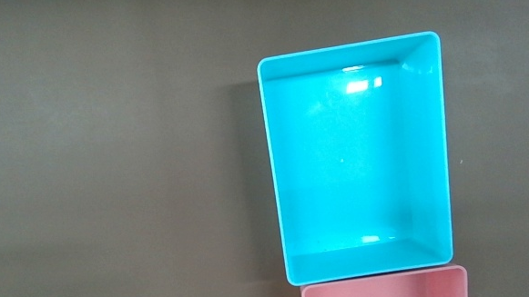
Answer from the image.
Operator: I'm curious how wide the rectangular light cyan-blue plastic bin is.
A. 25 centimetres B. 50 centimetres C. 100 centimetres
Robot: A.
